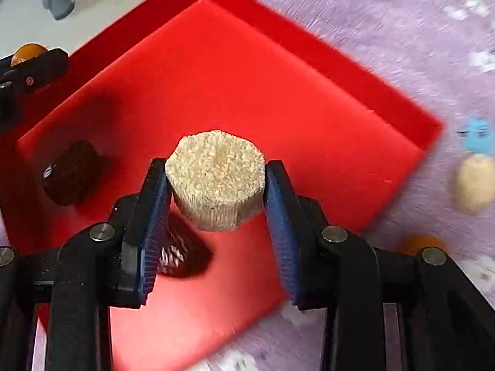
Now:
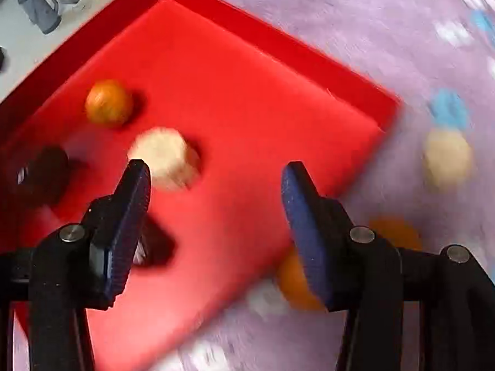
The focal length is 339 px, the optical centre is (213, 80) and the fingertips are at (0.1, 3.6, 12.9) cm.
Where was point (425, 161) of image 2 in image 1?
[457, 184]
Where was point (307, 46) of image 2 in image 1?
[348, 59]
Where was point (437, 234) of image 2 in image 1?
[461, 253]
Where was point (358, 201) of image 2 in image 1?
[394, 220]
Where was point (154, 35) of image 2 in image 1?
[192, 35]
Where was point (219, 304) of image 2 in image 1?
[253, 313]
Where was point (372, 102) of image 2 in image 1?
[410, 122]
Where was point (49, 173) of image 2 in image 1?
[77, 169]
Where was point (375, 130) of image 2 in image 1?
[413, 151]
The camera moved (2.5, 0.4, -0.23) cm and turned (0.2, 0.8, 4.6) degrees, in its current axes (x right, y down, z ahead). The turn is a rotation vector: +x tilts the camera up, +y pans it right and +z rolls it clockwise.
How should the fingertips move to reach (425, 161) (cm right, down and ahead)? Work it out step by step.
Same point in image 1: (457, 184)
Lens distortion: too large to triangulate
Depth ≈ 14.2 cm
Right of the camera ≈ 10.6 cm
Down from the camera ≈ 4.1 cm
From the fingertips = (right, down, depth) - fingertips = (10.6, 4.1, 14.2) - (0.1, 3.6, 12.9) = (10.5, 0.5, 1.3) cm
If I closed now, would that point be between the fingertips? no
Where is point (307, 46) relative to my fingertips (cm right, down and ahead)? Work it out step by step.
Same point in image 1: (348, 59)
Lens distortion: too large to triangulate
Depth ≈ 19.0 cm
Right of the camera ≈ 5.4 cm
Down from the camera ≈ -2.0 cm
From the fingertips = (right, down, depth) - fingertips = (5.4, -2.0, 19.0) - (0.1, 3.6, 12.9) = (5.3, -5.6, 6.1) cm
If I closed now, would that point be between the fingertips? no
